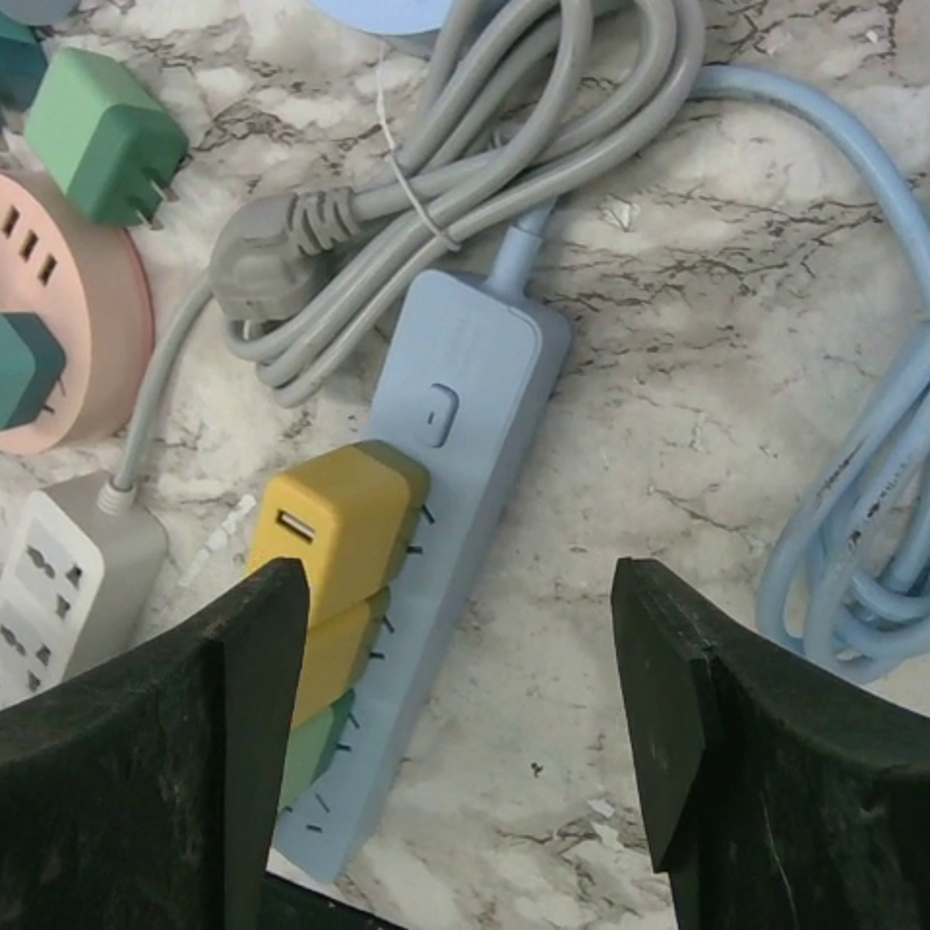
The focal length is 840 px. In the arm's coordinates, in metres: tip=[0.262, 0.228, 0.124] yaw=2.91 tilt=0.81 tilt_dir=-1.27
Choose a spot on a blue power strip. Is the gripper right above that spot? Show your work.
Blue power strip: at (479, 347)
Where the gripper would land: (651, 463)
Offset right in the image ≈ -0.041 m
Offset up in the image ≈ 0.034 m
Image right, in the arm's axes = (cos(yaw), sin(yaw)) = (cos(2.91), sin(2.91)) = (-0.973, 0.230)
Image up, in the arm's axes = (-sin(yaw), cos(yaw)) = (-0.230, -0.973)
Move = offset right × image right + offset up × image up = -0.041 × (-0.973, 0.230) + 0.034 × (-0.230, -0.973) = (0.032, -0.043) m
New position = tip + move = (0.262, 0.228) + (0.032, -0.043) = (0.294, 0.185) m
Length of the move = √(0.032² + (-0.043)²) = 0.054 m
Lined up (within 0.02 m)? 0.054 ≥ 0.02, so no
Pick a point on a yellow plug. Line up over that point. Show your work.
Yellow plug: at (341, 504)
Where the gripper would land: (651, 463)
Offset right in the image ≈ -0.059 m
Offset up in the image ≈ -0.004 m
Image right, in the arm's axes = (cos(yaw), sin(yaw)) = (cos(2.91), sin(2.91)) = (-0.973, 0.230)
Image up, in the arm's axes = (-sin(yaw), cos(yaw)) = (-0.230, -0.973)
Move = offset right × image right + offset up × image up = -0.059 × (-0.973, 0.230) + (-0.004) × (-0.230, -0.973) = (0.058, -0.010) m
New position = tip + move = (0.262, 0.228) + (0.058, -0.010) = (0.320, 0.218) m
Length of the move = √(0.058² + (-0.010)²) = 0.059 m
Lined up already (within 0.02 m)? 0.059 ≥ 0.02, so no
